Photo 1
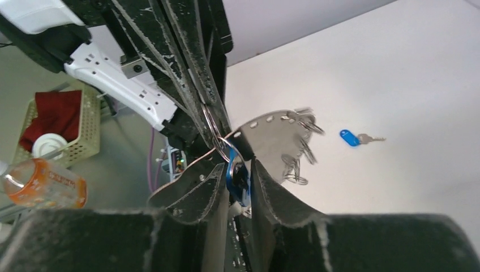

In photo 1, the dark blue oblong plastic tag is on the right.
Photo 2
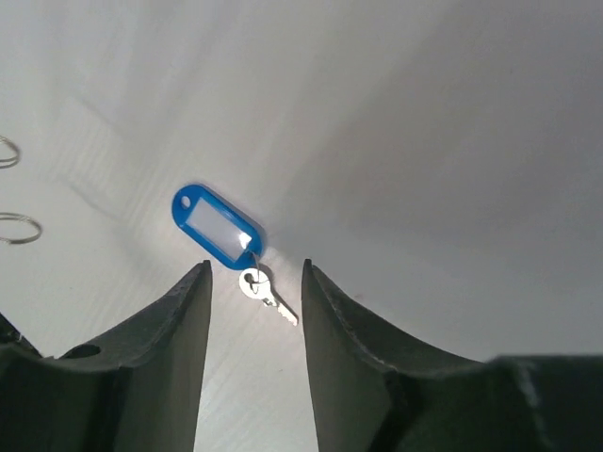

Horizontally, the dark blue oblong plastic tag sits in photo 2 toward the left.
